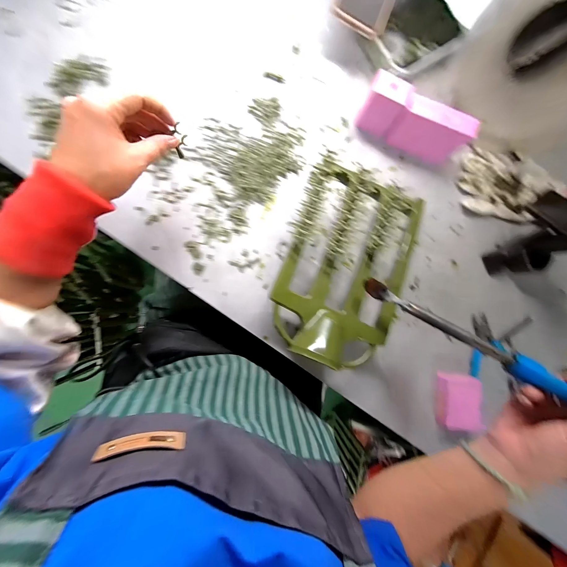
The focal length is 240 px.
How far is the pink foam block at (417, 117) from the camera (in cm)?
38.4
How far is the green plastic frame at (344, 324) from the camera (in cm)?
35.6
